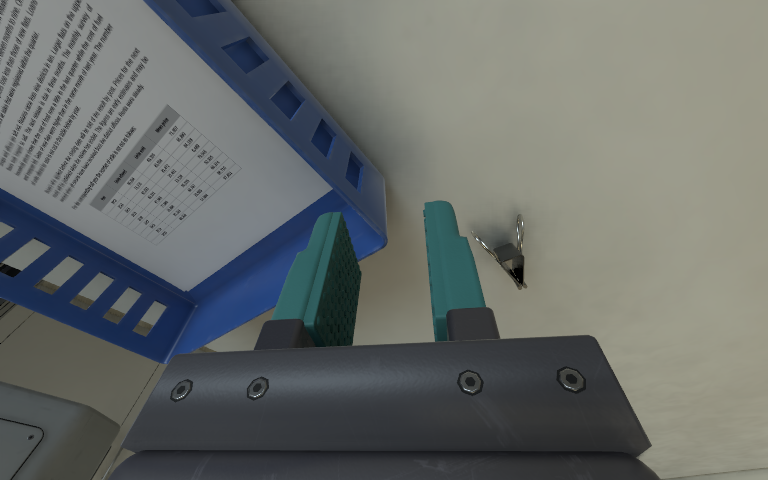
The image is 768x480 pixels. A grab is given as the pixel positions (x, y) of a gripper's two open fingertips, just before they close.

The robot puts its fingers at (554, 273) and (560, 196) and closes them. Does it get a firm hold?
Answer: No

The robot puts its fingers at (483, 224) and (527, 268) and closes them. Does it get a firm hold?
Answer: Yes

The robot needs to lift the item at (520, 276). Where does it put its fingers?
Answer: [[504, 210], [513, 281]]

